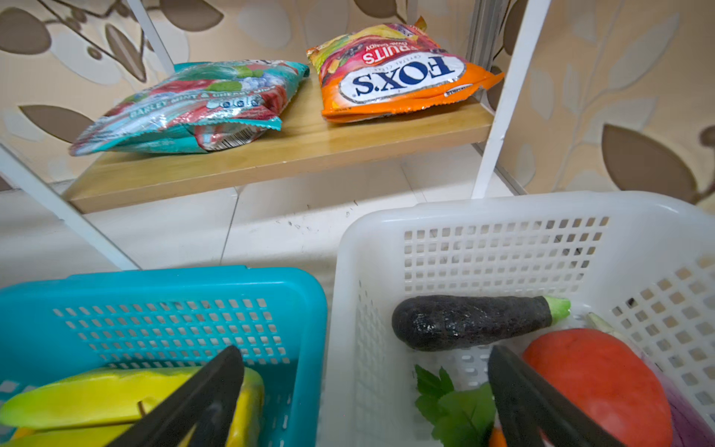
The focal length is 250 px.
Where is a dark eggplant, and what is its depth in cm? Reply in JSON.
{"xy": [472, 321], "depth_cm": 20.2}
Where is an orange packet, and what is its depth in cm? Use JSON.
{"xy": [399, 77], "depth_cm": 18.5}
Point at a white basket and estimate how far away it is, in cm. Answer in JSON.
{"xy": [503, 248], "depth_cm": 21.1}
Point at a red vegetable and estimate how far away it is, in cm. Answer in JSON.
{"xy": [596, 379], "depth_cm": 14.7}
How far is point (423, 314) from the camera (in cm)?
20.5
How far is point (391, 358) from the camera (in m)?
0.209
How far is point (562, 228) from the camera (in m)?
0.201
